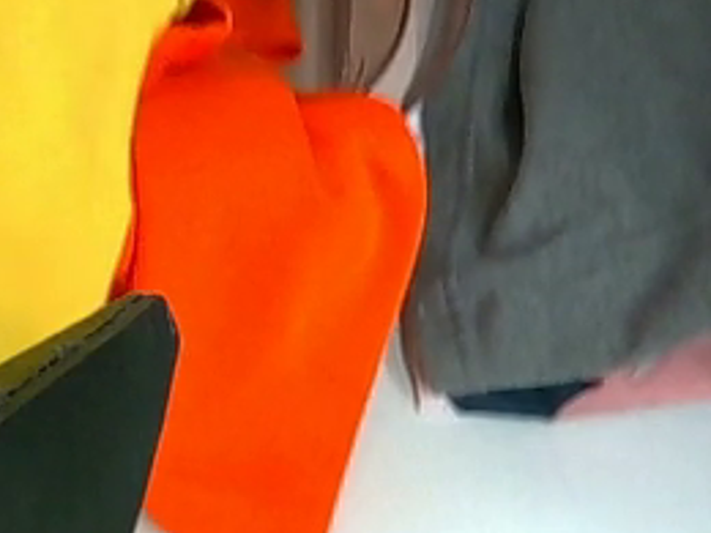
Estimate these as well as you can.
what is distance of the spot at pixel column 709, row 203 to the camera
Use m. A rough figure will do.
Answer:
Roughly 0.38 meters.
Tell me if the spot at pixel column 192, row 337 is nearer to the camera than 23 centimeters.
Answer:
No.
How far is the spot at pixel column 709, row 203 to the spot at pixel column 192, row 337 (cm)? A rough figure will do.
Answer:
Roughly 20 centimeters.
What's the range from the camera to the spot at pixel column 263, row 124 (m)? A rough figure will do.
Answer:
Roughly 0.29 meters.
